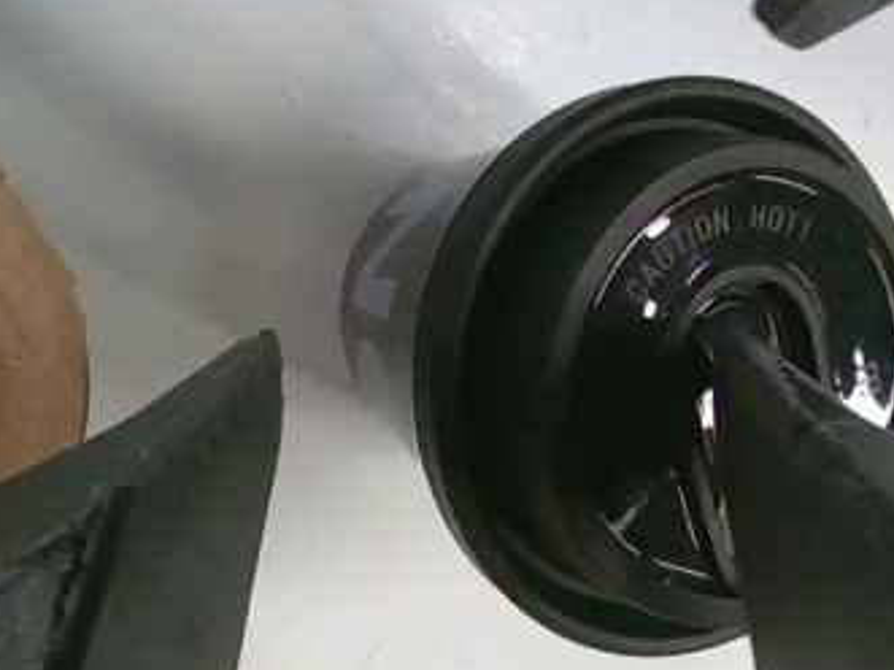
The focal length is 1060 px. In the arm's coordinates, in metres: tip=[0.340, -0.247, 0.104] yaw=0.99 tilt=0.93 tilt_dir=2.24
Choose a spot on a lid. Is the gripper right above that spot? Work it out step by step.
Lid: pixel (687, 363)
Spot straight below the gripper: (493, 360)
Offset right in the image ≈ 0.024 m
Offset up in the image ≈ 0.000 m
Image right, in the arm's axes = (cos(yaw), sin(yaw)) = (cos(0.99), sin(0.99)) = (0.549, 0.836)
Image up, in the arm's axes = (-sin(yaw), cos(yaw)) = (-0.836, 0.549)
Move = offset right × image right + offset up × image up = 0.024 × (0.549, 0.836) + 0.000 × (-0.836, 0.549) = (0.013, 0.020) m
New position = tip + move = (0.340, -0.247) + (0.013, 0.020) = (0.353, -0.227) m
Length of the move = √(0.013² + 0.020²) = 0.024 m
Lined up (within 0.02 m)? 0.024 ≥ 0.02, so no
